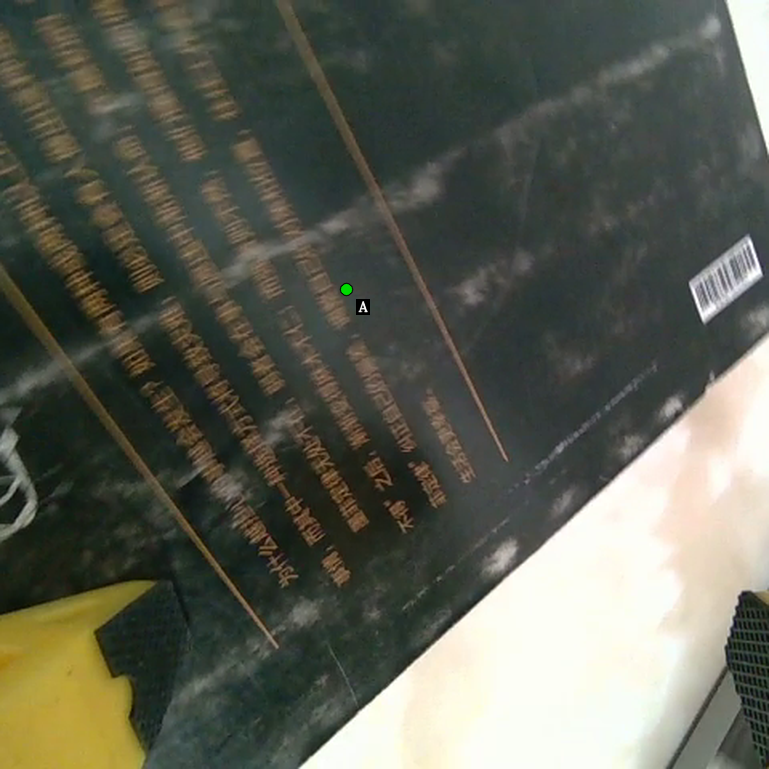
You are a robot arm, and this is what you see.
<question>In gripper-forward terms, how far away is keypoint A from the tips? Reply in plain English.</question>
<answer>3.1 cm along the approach axis.</answer>
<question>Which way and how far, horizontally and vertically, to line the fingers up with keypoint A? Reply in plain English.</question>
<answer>Translate 1.8 cm left and 4.1 cm up.</answer>
